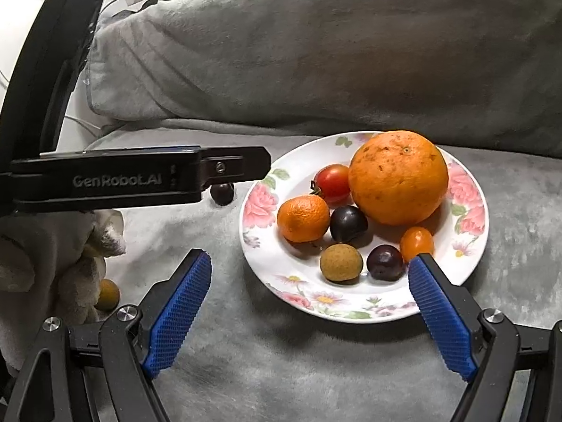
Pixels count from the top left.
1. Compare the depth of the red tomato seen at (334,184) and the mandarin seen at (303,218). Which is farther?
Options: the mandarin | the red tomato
the red tomato
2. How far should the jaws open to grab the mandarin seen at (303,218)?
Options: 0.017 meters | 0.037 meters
0.037 meters
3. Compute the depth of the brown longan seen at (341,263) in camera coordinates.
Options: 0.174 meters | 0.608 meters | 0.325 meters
0.174 meters
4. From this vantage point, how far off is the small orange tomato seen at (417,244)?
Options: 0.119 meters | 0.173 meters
0.173 meters
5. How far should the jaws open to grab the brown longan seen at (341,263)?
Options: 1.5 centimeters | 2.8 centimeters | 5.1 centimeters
2.8 centimeters
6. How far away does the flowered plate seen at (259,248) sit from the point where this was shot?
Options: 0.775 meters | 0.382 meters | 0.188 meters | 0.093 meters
0.188 meters
